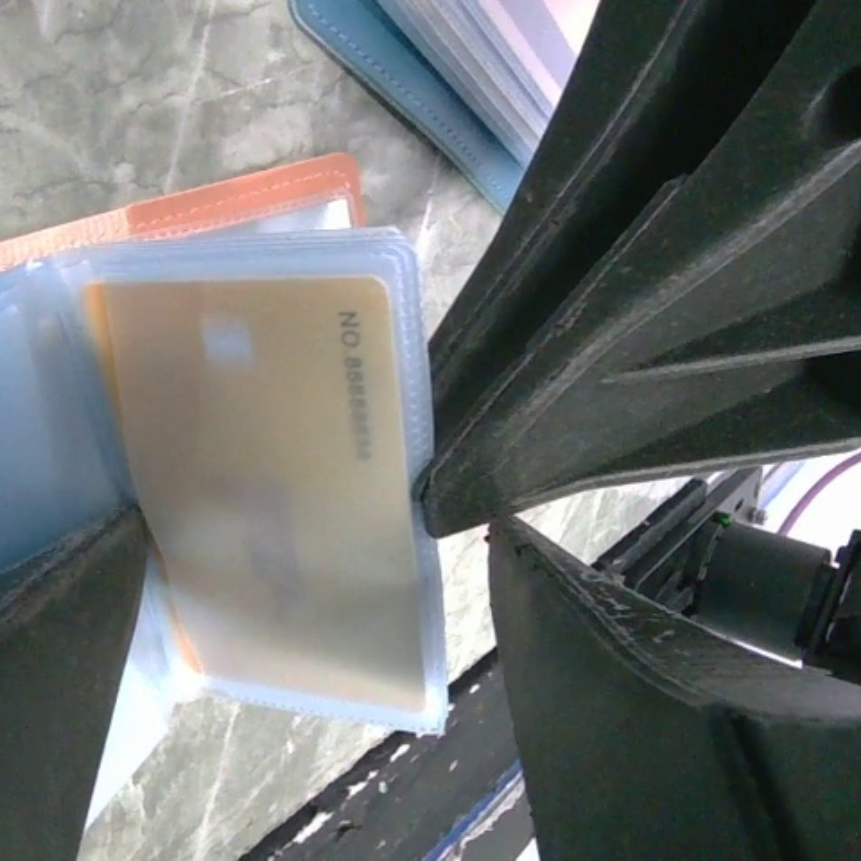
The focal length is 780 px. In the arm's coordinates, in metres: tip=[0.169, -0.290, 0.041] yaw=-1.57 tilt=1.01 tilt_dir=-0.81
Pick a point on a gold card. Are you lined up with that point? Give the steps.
Gold card: pixel (248, 363)
Spot straight below the gripper: (312, 526)
Error right in the picture ≈ -0.021 m
Error up in the picture ≈ 0.035 m
Picture right, in the arm's axes = (cos(yaw), sin(yaw)) = (cos(-1.57), sin(-1.57)) = (0.001, -1.000)
Picture up, in the arm's axes = (-sin(yaw), cos(yaw)) = (1.000, 0.001)
Move = error right × picture right + error up × picture up = -0.021 × (0.001, -1.000) + 0.035 × (1.000, 0.001) = (0.035, 0.021) m
Target = tip + move = (0.169, -0.290) + (0.035, 0.021) = (0.204, -0.269) m
Distance to move = √(0.035² + 0.021²) = 0.041 m
Lined up (within 0.02 m)? 0.041 ≥ 0.02, so no
